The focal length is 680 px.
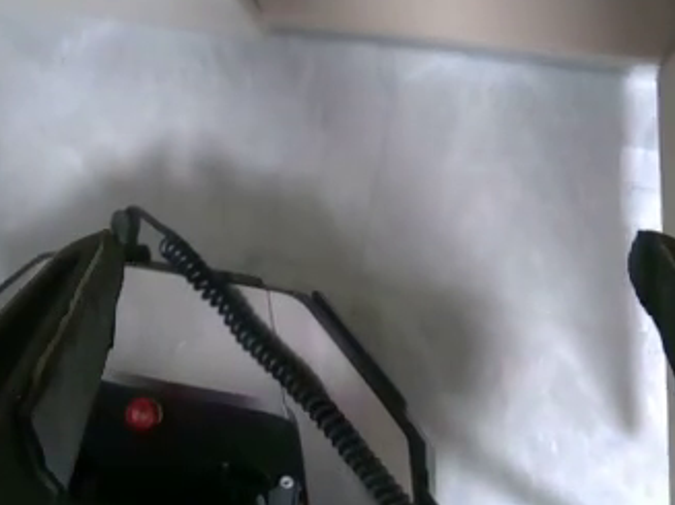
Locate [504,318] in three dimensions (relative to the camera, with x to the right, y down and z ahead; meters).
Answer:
(0.188, 0.075, 0.765)

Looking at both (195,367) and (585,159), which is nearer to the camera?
(195,367)

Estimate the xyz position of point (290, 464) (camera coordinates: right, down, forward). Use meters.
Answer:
(-0.039, 0.172, 0.545)

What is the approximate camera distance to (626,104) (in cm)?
76.4

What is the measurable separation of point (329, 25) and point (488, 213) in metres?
0.27

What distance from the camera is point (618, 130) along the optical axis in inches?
30.06

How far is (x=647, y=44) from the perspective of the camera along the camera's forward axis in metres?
0.63

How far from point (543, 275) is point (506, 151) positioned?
14.8 cm

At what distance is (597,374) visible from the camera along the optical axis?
743 millimetres

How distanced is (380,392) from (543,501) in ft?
1.04

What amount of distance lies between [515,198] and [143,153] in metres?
0.46

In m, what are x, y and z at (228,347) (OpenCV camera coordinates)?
(-0.091, 0.079, 0.558)

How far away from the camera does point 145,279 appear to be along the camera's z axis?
0.57 m

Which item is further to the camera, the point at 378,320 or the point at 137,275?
the point at 378,320

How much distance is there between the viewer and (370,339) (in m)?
0.79

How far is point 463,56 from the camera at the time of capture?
792 millimetres

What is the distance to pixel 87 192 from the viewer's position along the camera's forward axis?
858 mm

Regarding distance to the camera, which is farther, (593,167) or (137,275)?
(593,167)

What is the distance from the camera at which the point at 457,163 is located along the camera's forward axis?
0.79 metres

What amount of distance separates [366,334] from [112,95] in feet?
1.45

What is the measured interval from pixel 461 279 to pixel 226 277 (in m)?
0.31
